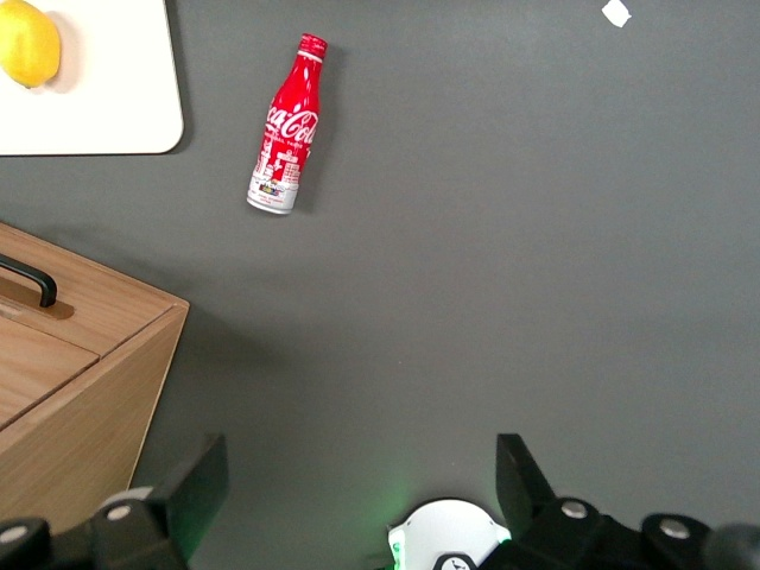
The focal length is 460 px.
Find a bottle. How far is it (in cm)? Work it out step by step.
Position in the image: (293, 109)
Endpoints: (268, 211), (313, 36)
Size in pixels = √((313 - 268)² + (211 - 36)²) = 181 px
True size ≈ 18.5 cm
Depth = focal length · true size / size in pixels = 460 · 18.5 / 181 = 47.0 cm
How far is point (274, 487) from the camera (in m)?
0.691
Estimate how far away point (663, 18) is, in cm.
47.9
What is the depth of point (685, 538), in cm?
8.5
